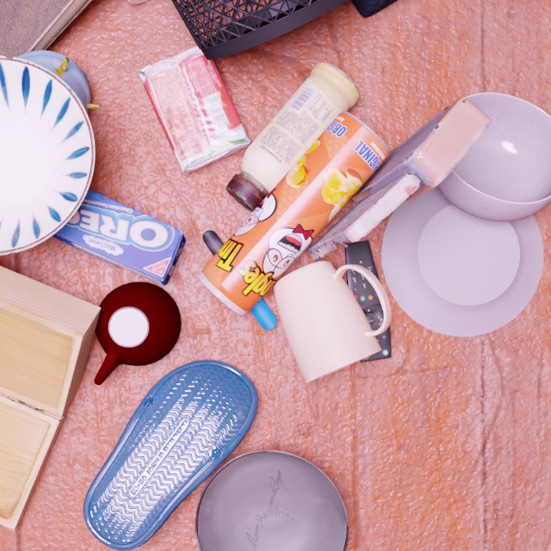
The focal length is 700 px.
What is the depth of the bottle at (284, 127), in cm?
71.3
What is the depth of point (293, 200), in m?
0.652
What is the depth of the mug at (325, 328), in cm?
69.0
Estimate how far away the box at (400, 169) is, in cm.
63.4
